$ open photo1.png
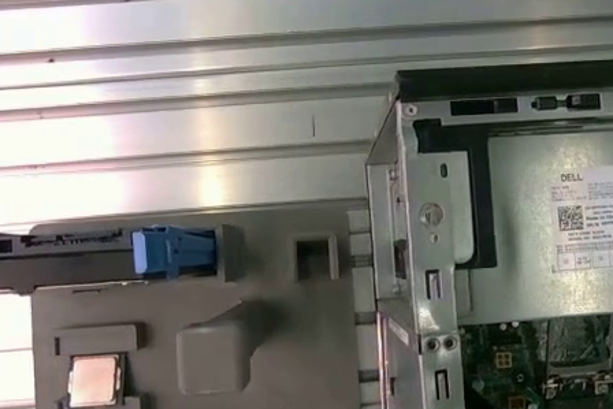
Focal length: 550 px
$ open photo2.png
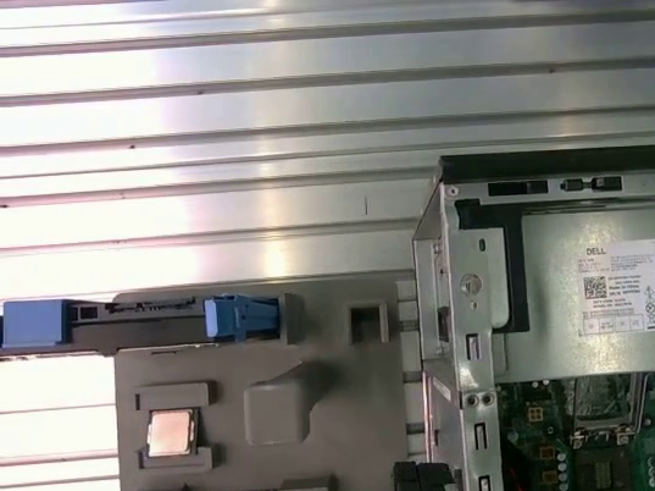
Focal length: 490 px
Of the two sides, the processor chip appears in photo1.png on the left.
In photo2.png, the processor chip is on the left.
